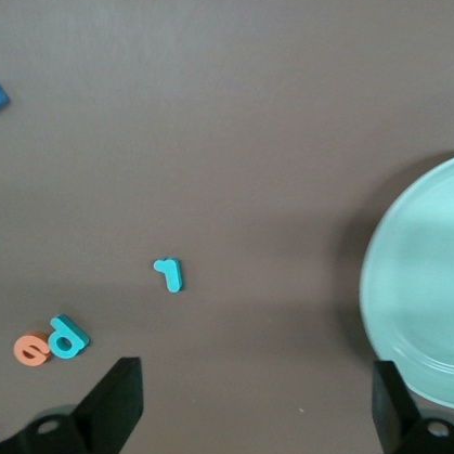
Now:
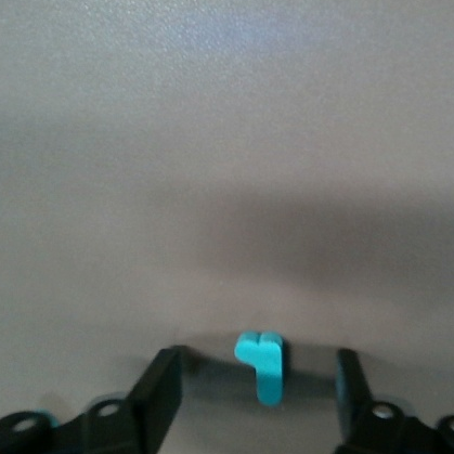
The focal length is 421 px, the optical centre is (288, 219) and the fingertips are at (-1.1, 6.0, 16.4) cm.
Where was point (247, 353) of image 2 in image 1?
[159, 266]
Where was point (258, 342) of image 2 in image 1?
[165, 260]
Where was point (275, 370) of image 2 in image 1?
[174, 272]
